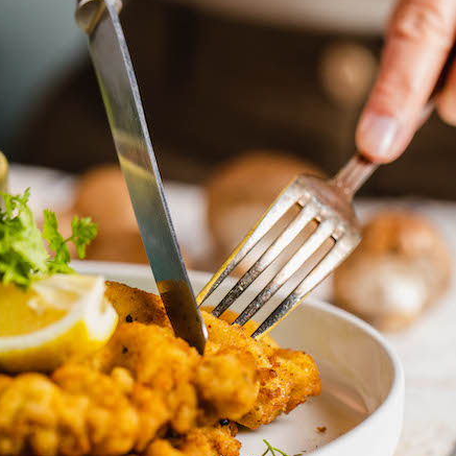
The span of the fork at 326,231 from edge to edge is 3 centimetres.
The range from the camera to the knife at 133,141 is 42 centimetres.
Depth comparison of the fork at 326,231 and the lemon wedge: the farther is the fork.
